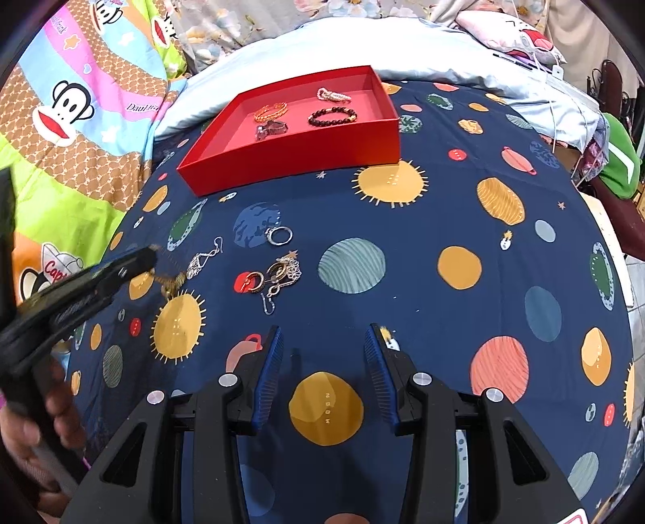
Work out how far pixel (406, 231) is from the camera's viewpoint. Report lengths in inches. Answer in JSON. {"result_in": 7.3}
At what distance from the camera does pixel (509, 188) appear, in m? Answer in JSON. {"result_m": 0.186}
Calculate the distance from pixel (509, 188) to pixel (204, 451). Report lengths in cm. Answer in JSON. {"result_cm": 28.5}
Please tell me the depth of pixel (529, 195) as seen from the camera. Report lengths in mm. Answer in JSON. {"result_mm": 177}
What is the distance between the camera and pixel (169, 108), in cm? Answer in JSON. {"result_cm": 49.1}
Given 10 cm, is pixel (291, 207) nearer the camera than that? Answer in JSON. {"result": false}
